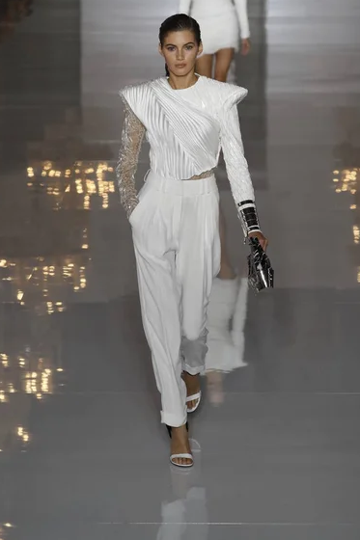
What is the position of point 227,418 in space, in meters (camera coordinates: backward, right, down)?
(-10.39, 0.19, 0.58)

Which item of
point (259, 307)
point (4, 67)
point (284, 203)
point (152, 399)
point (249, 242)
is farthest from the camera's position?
point (4, 67)

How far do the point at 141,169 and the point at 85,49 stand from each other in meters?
9.32

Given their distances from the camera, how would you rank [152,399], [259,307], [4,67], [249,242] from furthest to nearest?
[4,67]
[259,307]
[152,399]
[249,242]

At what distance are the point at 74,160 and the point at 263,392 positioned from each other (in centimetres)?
802

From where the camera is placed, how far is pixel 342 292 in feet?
44.4

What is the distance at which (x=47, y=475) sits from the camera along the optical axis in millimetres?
9377

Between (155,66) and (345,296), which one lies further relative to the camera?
(155,66)

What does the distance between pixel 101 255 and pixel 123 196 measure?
5.31 m

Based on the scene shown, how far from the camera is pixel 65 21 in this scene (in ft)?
99.6

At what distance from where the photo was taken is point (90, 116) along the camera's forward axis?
848 inches

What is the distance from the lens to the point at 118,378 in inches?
442

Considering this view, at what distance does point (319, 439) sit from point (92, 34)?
762 inches

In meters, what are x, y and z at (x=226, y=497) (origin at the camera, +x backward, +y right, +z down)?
(-9.03, 0.16, 0.78)

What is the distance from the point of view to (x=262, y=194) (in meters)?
17.0

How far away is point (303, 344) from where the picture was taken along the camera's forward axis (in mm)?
12040

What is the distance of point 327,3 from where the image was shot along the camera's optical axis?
3194 cm

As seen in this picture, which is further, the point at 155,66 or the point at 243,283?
the point at 155,66

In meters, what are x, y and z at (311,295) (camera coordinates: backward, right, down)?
(-13.46, 0.67, 0.13)

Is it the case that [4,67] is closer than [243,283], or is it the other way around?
[243,283]

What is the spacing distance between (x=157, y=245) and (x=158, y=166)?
28cm

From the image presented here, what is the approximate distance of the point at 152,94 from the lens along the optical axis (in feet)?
30.0

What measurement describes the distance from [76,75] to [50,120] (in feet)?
12.4
